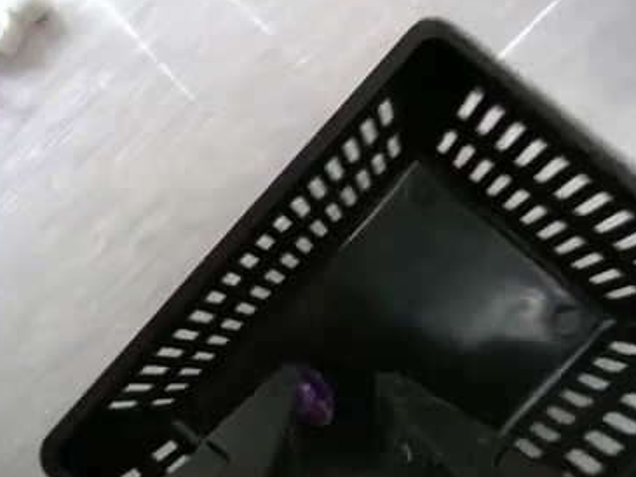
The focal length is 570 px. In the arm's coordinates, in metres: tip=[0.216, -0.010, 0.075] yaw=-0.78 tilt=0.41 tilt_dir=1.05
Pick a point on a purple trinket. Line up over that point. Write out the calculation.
Purple trinket: pixel (316, 397)
Going straight down, the gripper lands at: (345, 366)
Offset right in the picture ≈ -0.010 m
Offset up in the picture ≈ -0.010 m
Picture right, in the arm's axes = (cos(yaw), sin(yaw)) = (cos(-0.78), sin(-0.78)) = (0.711, -0.703)
Picture up, in the arm's axes = (-sin(yaw), cos(yaw)) = (0.703, 0.711)
Move = offset right * picture right + offset up * picture up = -0.010 * (0.711, -0.703) + (-0.010) * (0.703, 0.711) = (-0.014, 0.000) m
Target = tip + move = (0.216, -0.010) + (-0.014, 0.000) = (0.202, -0.010) m
Length of the move = sqrt((-0.014)^2 + 0.000^2) = 0.014 m
Lined up to begin with (within 0.02 m)? 0.014 < 0.02, so yes
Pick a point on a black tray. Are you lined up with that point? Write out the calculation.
Black tray: pixel (457, 293)
Going straight down, the gripper lands at: (345, 366)
Offset right in the picture ≈ 0.036 m
Offset up in the picture ≈ 0.025 m
Picture right, in the arm's axes = (cos(yaw), sin(yaw)) = (cos(-0.78), sin(-0.78)) = (0.711, -0.703)
Picture up, in the arm's axes = (-sin(yaw), cos(yaw)) = (0.703, 0.711)
Move = offset right * picture right + offset up * picture up = 0.036 * (0.711, -0.703) + 0.025 * (0.703, 0.711) = (0.043, -0.008) m
Target = tip + move = (0.216, -0.010) + (0.043, -0.008) = (0.259, -0.018) m
Length of the move = sqrt(0.043^2 + (-0.008)^2) = 0.044 m
Lined up (within 0.02 m)? 0.044 >= 0.02, so no
